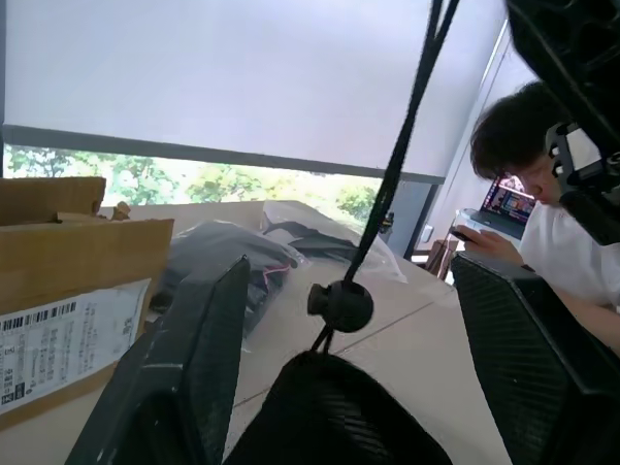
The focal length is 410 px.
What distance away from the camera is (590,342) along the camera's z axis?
0.203 ft

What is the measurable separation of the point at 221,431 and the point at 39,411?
25.1 centimetres

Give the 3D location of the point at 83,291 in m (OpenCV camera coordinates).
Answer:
(-0.137, 0.036, 0.244)

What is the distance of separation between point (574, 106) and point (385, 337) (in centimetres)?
40.7

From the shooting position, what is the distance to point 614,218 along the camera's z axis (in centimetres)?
10.9

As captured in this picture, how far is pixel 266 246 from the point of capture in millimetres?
490

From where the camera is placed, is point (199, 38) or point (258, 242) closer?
point (258, 242)

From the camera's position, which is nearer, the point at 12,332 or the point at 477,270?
the point at 477,270

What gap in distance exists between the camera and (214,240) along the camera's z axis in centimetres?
47.1

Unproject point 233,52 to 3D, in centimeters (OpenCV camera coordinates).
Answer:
(-14.6, -34.7, 77.9)

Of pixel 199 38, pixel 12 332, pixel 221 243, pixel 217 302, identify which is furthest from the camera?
pixel 199 38

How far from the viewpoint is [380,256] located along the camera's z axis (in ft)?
2.32

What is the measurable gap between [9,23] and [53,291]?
49.7 centimetres

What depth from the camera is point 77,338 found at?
257 mm

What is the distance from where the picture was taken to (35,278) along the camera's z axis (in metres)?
0.22

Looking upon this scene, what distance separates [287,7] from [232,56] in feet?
0.52

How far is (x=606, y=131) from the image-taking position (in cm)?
8.8
